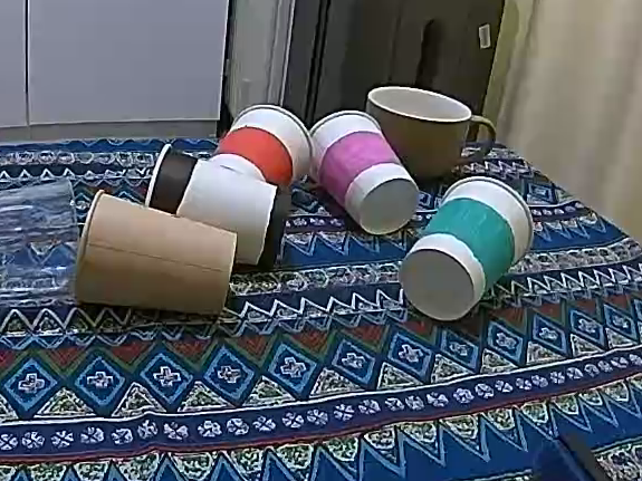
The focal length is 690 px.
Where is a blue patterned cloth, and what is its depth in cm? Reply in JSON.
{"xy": [143, 442], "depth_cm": 31.9}
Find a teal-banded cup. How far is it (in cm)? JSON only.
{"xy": [467, 246], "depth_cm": 41.3}
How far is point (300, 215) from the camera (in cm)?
54.4
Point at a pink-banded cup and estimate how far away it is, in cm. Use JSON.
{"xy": [361, 171], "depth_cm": 51.6}
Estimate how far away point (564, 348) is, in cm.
41.9
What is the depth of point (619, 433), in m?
0.35
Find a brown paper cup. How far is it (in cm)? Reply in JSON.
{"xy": [155, 256], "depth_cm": 38.5}
